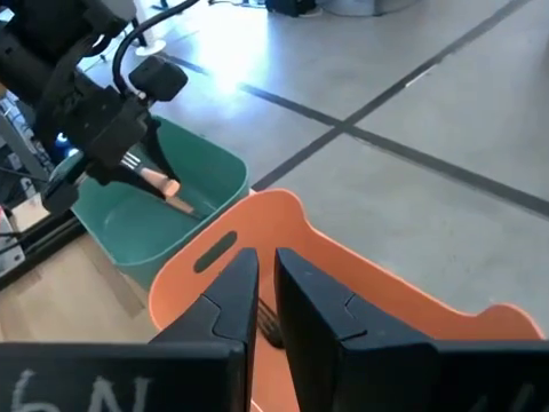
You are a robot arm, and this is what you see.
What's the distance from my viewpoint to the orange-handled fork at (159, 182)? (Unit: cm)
38.6 cm
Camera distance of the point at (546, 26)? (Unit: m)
2.364 m
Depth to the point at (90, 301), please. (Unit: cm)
47.5 cm
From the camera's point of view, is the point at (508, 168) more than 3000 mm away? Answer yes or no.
no
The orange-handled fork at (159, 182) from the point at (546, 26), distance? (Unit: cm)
282.8 cm
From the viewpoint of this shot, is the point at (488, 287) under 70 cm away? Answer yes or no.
no
